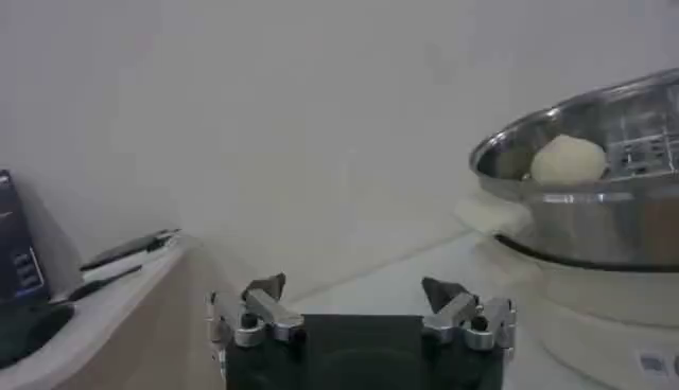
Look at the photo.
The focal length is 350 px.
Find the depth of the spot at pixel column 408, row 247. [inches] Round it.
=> ~28 inches
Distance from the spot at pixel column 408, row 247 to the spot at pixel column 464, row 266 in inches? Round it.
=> ~5 inches
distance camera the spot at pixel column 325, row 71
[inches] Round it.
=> ~24 inches
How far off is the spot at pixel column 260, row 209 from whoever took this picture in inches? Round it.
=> ~26 inches
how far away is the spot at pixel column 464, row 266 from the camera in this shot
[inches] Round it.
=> ~24 inches
